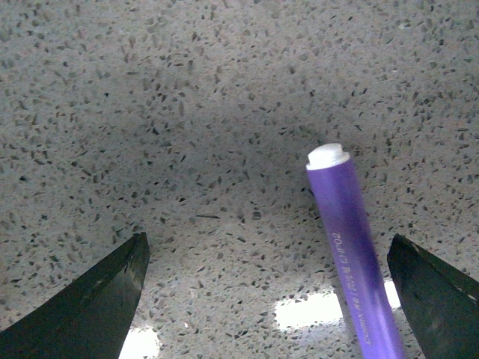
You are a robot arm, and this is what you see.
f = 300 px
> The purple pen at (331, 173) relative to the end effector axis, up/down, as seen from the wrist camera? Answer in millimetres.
up: 24 mm
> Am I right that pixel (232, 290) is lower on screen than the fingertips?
yes
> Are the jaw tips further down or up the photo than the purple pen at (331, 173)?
down
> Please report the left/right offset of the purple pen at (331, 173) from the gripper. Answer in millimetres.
right: 21 mm
